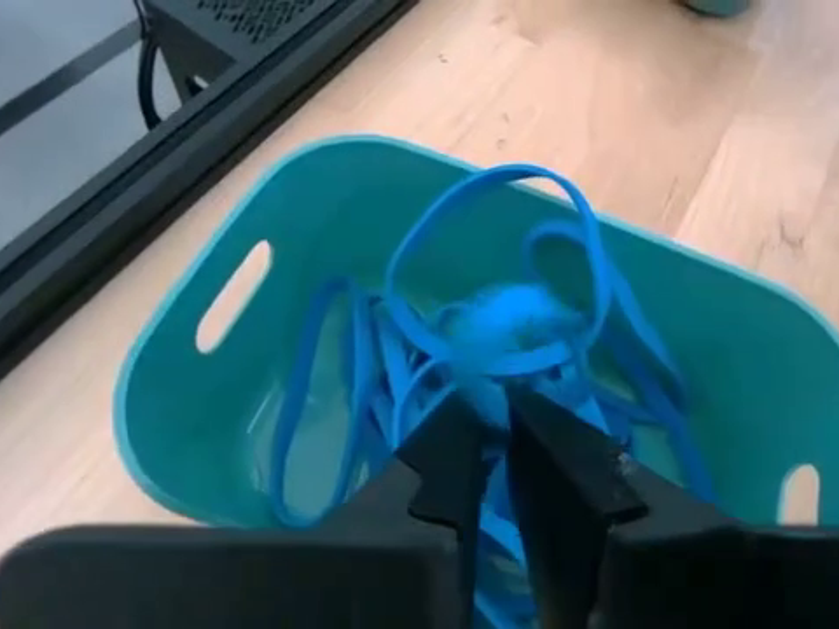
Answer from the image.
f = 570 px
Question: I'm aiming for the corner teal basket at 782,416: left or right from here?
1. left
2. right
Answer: 2.

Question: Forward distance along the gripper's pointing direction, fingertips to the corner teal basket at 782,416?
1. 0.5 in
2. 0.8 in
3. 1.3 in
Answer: 3.

